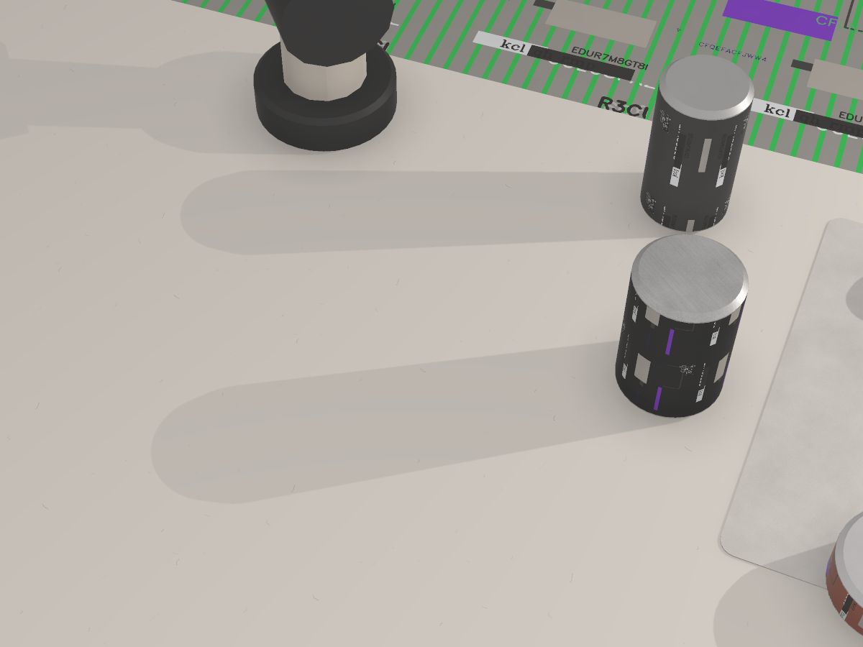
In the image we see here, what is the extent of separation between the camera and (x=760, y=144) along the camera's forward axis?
2.10 meters

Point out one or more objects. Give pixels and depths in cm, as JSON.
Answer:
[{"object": "can", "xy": [695, 142], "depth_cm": 103.6}]

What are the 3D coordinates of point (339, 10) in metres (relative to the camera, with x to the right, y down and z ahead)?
(-0.066, -0.224, 1.066)

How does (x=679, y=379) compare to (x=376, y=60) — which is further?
(x=376, y=60)

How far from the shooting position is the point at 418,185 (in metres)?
1.14

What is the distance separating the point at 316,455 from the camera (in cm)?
98.3

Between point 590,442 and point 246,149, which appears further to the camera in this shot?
point 246,149

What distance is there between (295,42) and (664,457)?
0.40 m

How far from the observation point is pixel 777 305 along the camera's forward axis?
106.7 cm

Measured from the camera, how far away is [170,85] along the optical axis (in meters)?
1.21

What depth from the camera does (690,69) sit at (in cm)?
104.3

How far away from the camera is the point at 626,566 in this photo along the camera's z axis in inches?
36.69

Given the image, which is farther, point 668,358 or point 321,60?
point 321,60

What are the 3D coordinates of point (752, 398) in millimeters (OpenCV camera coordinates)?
(219, 51, 1015)

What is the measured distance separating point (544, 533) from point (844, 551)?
184mm

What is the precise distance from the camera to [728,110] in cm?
101.8

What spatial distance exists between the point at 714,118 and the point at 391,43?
49.95 inches

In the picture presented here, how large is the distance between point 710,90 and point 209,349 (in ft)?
1.28
